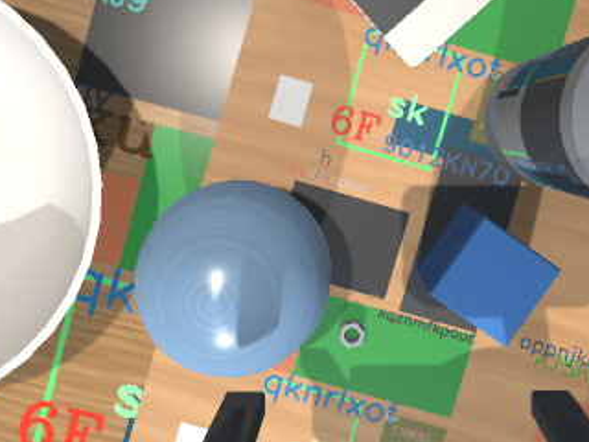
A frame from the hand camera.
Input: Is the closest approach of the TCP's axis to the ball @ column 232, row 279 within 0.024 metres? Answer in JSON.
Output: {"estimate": false}
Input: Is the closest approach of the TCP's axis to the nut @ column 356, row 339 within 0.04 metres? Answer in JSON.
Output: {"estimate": true}
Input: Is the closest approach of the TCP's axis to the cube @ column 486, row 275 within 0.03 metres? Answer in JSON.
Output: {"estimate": false}
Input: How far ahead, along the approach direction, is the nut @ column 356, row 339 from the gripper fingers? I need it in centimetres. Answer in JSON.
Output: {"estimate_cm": 7.0}
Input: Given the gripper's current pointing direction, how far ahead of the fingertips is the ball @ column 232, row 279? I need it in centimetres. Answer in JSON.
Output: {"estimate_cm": 0.7}
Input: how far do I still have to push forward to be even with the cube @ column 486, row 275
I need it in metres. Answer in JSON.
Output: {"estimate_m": 0.041}
